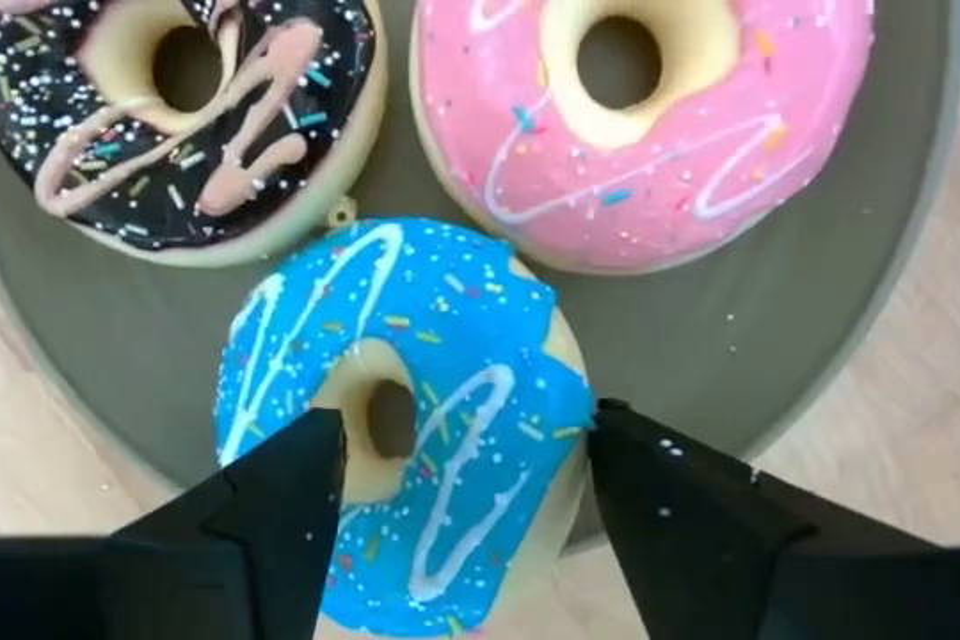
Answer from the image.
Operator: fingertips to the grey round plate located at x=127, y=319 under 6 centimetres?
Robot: no
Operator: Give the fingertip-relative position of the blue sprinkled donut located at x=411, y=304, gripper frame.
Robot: Move the gripper 1.1 centimetres left, 2.2 centimetres up and 0.4 centimetres forward.
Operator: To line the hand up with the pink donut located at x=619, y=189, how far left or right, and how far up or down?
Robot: Move the gripper 2.6 centimetres right and 4.2 centimetres up.
